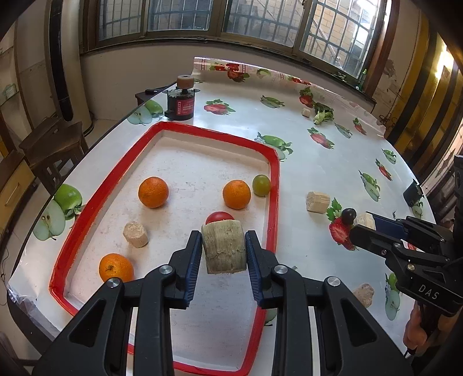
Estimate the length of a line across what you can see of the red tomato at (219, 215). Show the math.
Real size ~ 2.5 cm
Opposite edges: (206, 218), (230, 214)
Size in the image = sqrt((230 - 206)**2 + (218 - 214)**2) = 24 px
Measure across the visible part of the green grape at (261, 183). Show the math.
Real size ~ 2.8 cm
Opposite edges: (261, 174), (261, 196)
Size in the image = 196 - 174 = 22 px
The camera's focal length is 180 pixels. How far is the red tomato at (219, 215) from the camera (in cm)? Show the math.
Distance from the camera = focal length * real size / size in the image = 180 * 2.5 / 24 = 18.8 cm
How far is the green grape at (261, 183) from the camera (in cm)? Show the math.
Distance from the camera = focal length * real size / size in the image = 180 * 2.8 / 22 = 22.9 cm
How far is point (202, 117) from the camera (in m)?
0.359
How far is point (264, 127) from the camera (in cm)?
36.7
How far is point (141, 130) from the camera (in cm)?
29.3
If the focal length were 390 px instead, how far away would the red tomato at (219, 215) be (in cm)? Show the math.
Distance from the camera = focal length * real size / size in the image = 390 * 2.5 / 24 = 40.6 cm
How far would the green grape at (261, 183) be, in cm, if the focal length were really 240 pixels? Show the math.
Distance from the camera = focal length * real size / size in the image = 240 * 2.8 / 22 = 30.5 cm
